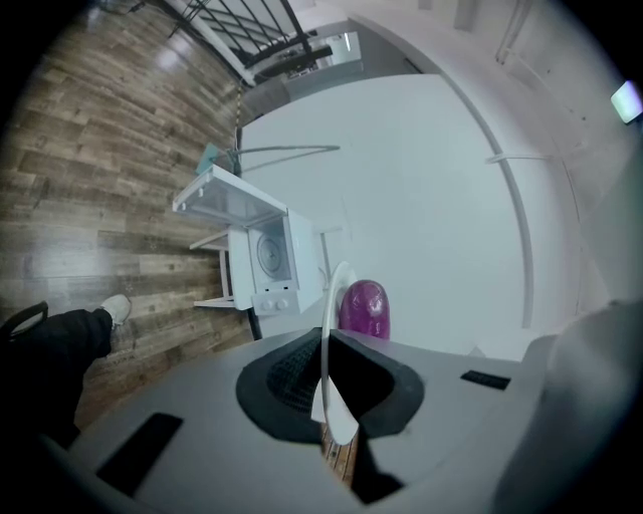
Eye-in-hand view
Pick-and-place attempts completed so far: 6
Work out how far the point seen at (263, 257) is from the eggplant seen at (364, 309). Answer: ~682 millimetres
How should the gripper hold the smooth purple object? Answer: Gently but firmly, around its middle.
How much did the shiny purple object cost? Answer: The photo can't show what the purple object cost.
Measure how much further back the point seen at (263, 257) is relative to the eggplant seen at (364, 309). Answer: ~597 millimetres
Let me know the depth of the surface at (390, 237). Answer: ~820 millimetres
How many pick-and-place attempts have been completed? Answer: 6 attempts
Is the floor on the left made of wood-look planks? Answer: Yes, it is.
